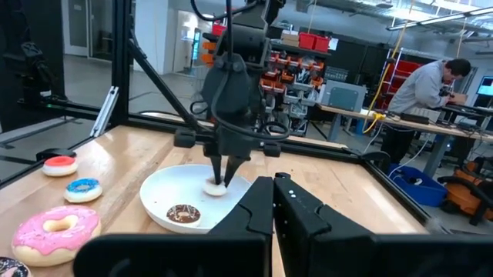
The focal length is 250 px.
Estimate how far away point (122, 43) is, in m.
0.633
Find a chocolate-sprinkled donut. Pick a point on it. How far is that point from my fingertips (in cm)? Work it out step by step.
Where the fingertips would meet: pixel (272, 182), depth ≈ 10.9 cm
Chocolate-sprinkled donut: pixel (183, 214), depth ≈ 35.9 cm
Ahead = object depth - fingertip depth = 35.9 - 10.9 = 25.0 cm
Right of the fingertips ≈ -10.4 cm
Down from the fingertips ≈ 8.8 cm
Straight-line distance = √(ahead² + right² + down²) = √(25.0² + (-10.4)² + 8.8²) = 28.5 cm
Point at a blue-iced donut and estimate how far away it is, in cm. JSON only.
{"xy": [85, 189], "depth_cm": 37.3}
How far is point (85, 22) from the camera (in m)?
4.337
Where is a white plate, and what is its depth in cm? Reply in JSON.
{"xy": [172, 187], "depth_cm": 44.0}
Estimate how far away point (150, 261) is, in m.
0.035
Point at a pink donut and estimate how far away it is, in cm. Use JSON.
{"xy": [54, 234], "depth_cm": 27.2}
